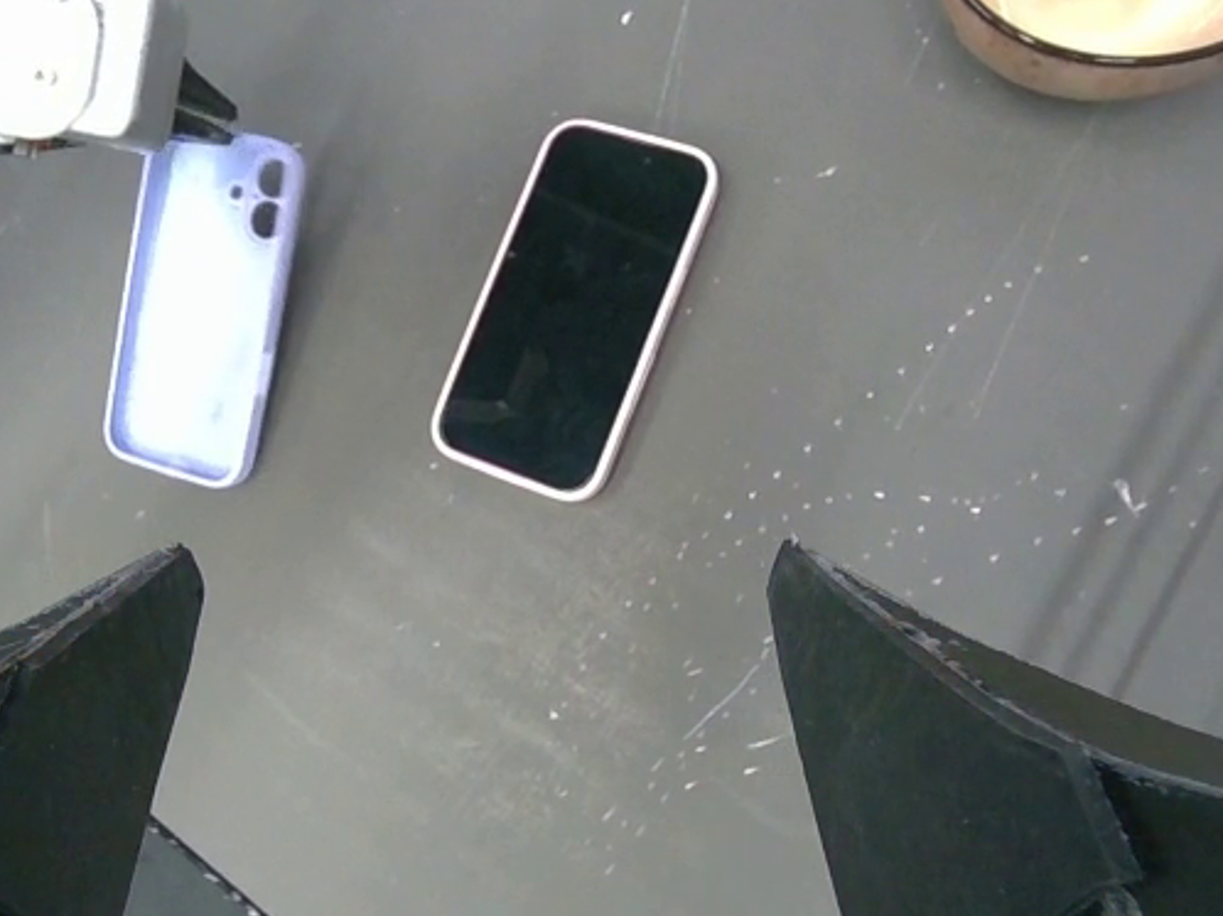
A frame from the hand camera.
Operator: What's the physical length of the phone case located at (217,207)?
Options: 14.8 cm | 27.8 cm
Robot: 14.8 cm
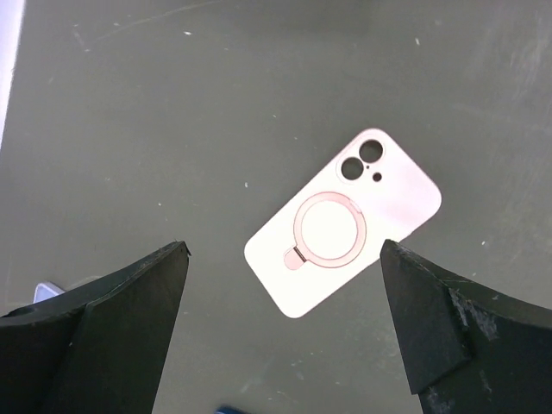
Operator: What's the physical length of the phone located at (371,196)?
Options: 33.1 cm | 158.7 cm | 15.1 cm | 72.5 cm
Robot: 15.1 cm
